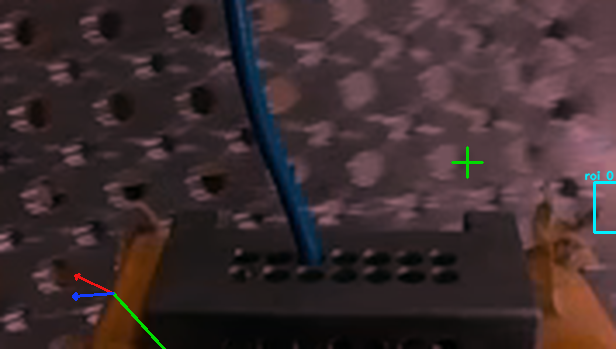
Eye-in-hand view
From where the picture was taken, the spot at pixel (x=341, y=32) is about 261 millimeters away.
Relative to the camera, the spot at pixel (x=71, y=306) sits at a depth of 263 millimeters.
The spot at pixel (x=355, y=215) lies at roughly 265 millimeters from the camera.
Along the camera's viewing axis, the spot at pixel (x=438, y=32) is 262 millimeters out.
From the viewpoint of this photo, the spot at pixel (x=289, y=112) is 262 millimeters away.
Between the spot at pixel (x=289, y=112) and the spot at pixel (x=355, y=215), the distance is 31 millimeters.
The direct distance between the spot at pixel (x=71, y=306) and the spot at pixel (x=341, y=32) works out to 97 millimeters.
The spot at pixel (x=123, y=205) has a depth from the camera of 262 millimeters.
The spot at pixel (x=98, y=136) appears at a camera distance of 260 millimeters.
